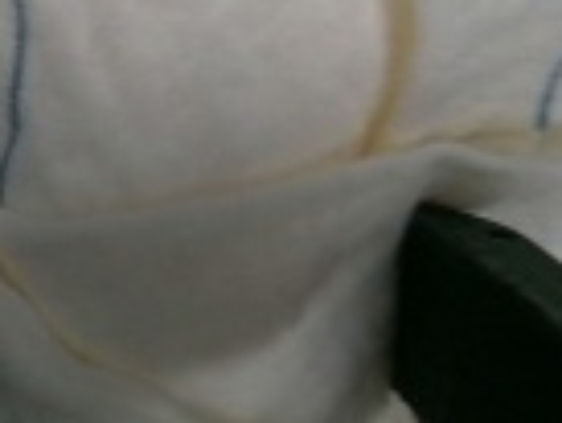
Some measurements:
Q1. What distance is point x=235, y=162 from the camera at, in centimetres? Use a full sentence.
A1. In this image, the depth of point x=235, y=162 is roughly 9 centimetres.

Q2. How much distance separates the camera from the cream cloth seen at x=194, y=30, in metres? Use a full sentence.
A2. From where the picture was taken, the cream cloth seen at x=194, y=30 is about 0.08 metres away.

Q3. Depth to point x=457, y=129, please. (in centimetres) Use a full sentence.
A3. From where the picture was taken, point x=457, y=129 is about 9 centimetres away.

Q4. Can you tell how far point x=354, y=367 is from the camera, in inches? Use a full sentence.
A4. The camera sees point x=354, y=367 at a depth of 4 inches.

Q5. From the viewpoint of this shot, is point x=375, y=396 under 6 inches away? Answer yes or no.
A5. Yes.

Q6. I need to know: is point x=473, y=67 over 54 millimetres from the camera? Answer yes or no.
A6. Yes.

